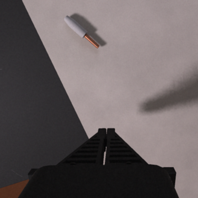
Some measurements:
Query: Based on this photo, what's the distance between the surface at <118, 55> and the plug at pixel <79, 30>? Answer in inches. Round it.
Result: ~2 inches
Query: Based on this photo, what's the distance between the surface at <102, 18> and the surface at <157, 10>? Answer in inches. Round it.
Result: ~2 inches
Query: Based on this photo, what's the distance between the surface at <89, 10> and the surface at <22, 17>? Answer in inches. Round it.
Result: ~3 inches
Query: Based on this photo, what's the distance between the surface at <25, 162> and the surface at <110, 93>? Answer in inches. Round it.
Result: ~6 inches
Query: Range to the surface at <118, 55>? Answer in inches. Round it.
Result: ~7 inches
